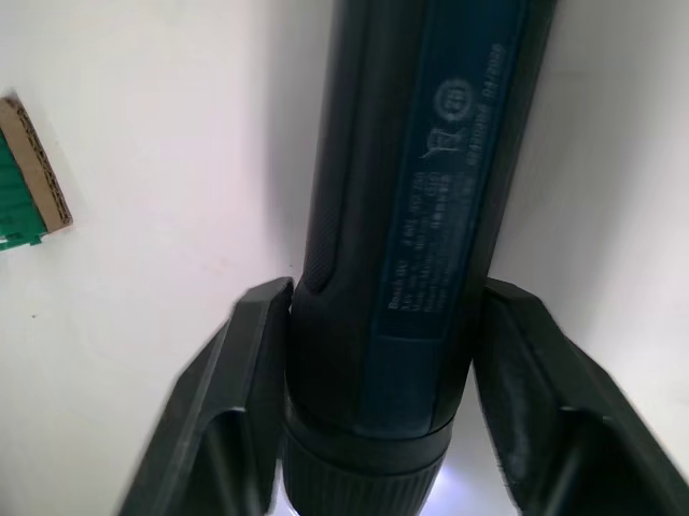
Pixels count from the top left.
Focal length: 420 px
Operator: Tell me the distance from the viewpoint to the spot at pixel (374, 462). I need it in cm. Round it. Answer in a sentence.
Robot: The spot at pixel (374, 462) is at a depth of 8 cm.
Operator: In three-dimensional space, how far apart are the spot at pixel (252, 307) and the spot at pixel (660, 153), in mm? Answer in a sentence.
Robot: The straight-line distance between the spot at pixel (252, 307) and the spot at pixel (660, 153) is 87 mm.
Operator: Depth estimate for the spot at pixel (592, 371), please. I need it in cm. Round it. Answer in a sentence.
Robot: Along the camera's viewing axis, the spot at pixel (592, 371) is 6 cm out.
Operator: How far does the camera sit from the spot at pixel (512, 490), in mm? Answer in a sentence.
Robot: The camera sees the spot at pixel (512, 490) at a depth of 72 mm.
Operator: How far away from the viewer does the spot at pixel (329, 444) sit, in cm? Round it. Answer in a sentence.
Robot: In this image, the depth of the spot at pixel (329, 444) is roughly 8 cm.
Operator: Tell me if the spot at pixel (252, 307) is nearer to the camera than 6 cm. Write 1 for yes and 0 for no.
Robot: 0
